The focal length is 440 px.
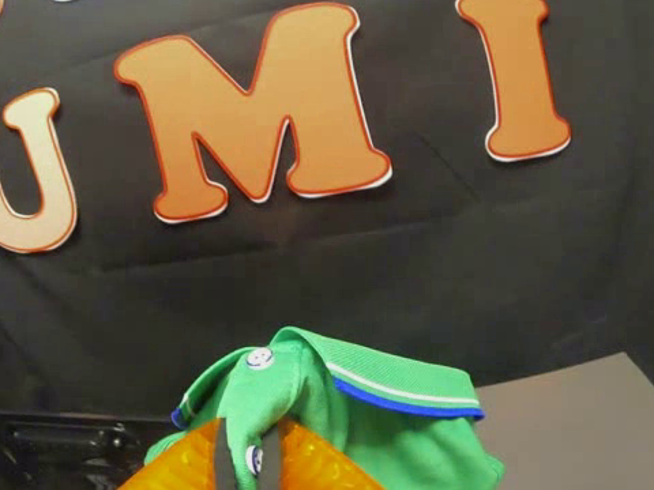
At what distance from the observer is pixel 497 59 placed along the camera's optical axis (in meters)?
0.592

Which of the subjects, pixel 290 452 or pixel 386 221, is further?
pixel 386 221

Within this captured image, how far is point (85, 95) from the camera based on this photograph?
593 millimetres

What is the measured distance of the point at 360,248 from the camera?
697 millimetres

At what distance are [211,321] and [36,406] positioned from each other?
1.912 feet

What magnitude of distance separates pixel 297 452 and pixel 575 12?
0.820 meters

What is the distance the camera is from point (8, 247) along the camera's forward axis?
27.04 inches

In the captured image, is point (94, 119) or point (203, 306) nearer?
point (94, 119)

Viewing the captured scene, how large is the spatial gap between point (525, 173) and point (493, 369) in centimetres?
42.2

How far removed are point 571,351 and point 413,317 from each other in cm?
37.7

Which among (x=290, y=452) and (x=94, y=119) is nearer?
(x=290, y=452)

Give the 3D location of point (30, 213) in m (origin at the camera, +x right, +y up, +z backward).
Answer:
(-0.532, 0.064, -0.663)

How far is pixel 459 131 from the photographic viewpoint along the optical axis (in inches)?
24.90

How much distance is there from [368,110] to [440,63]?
0.477 feet

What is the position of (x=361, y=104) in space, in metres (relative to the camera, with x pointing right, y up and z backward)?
(0.057, 0.236, -0.617)

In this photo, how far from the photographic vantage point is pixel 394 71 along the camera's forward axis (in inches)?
23.62

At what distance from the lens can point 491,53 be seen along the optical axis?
0.590 meters

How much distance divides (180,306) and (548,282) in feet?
2.165

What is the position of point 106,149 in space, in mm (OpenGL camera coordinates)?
(-349, 178, -627)

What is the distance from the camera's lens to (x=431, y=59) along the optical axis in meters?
0.594

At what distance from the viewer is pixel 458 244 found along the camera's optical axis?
69.6 cm
